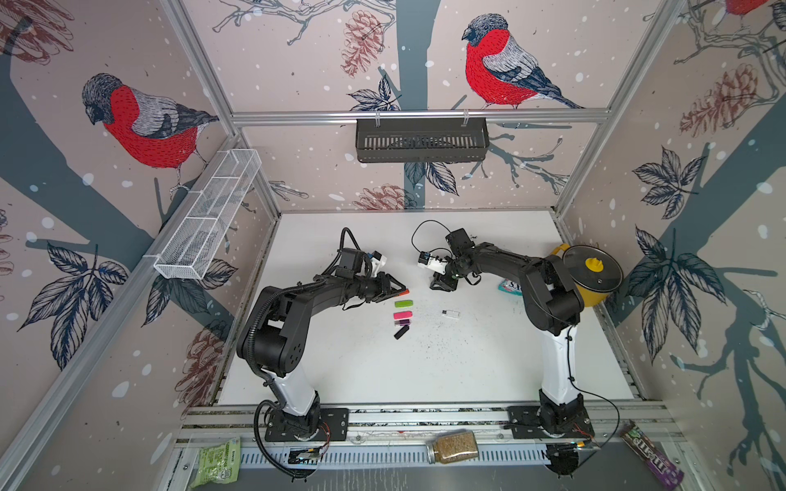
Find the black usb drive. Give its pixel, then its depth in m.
(400, 333), 0.900 m
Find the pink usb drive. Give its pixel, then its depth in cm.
(397, 315), 93.9 cm
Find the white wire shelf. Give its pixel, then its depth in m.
(186, 260), 0.700 m
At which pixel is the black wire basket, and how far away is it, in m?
(378, 140), 0.960 m
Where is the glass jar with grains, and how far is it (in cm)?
(453, 447), 67.6 cm
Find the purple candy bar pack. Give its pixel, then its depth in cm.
(631, 433), 71.9 cm
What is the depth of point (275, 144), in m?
1.03
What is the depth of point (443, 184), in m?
1.19
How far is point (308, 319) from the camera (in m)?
0.52
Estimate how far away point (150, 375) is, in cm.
66.2
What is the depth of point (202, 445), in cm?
72.3
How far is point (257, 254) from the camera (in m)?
1.16
